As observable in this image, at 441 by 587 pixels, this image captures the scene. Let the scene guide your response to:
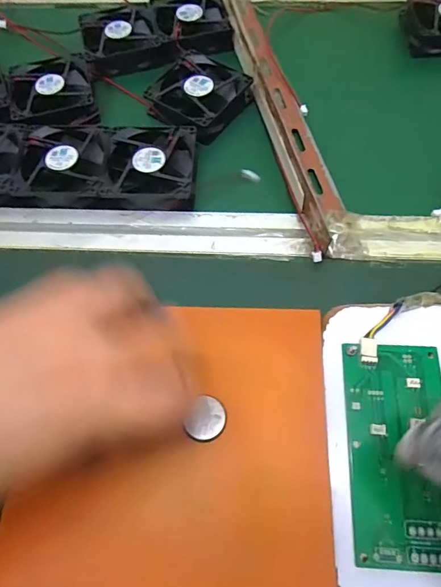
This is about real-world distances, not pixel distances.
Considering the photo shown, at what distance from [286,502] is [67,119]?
0.403 m

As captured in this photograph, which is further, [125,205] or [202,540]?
[125,205]

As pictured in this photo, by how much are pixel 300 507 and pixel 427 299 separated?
0.171 meters

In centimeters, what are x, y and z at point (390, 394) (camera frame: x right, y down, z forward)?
(11.4, 6.8, 28.4)

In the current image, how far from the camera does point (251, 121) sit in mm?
429

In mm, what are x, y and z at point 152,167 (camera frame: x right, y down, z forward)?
(-60, -111, 372)

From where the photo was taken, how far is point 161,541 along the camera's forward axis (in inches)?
10.07

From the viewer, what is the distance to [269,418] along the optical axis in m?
0.274

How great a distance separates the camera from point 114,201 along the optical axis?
1.217 ft

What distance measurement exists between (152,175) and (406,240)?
0.735 ft

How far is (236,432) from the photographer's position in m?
0.274

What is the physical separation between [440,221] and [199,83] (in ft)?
0.846

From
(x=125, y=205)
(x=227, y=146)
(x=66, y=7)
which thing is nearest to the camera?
(x=125, y=205)

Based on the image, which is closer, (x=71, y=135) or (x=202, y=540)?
(x=202, y=540)

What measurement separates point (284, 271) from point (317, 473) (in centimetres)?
15.8

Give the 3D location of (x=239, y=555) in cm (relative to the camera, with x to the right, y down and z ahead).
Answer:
(1.1, 15.7, 25.4)

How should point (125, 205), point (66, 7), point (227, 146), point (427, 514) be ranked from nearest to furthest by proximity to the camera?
point (427, 514) < point (125, 205) < point (227, 146) < point (66, 7)

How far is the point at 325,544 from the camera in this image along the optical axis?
249mm

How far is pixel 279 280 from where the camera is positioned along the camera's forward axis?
35.3cm

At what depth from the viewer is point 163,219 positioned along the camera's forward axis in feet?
1.218

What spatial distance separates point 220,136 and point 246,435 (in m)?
0.286

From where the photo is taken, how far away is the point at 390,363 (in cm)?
29.3
